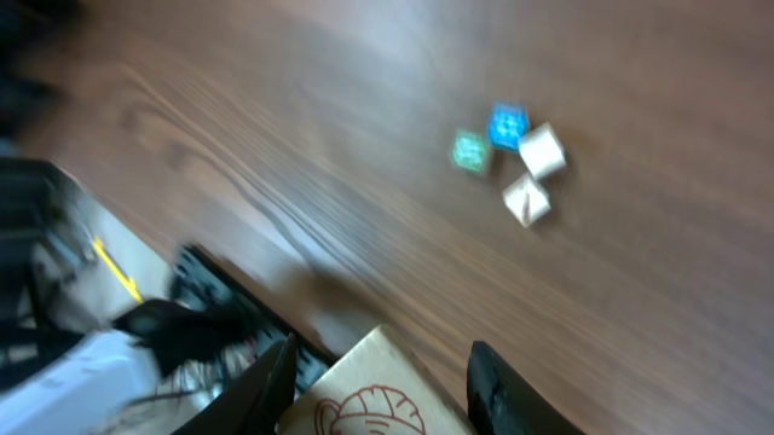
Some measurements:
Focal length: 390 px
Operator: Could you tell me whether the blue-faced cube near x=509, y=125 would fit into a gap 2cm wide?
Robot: no
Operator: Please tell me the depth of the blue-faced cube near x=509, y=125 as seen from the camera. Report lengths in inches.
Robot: 14.0in
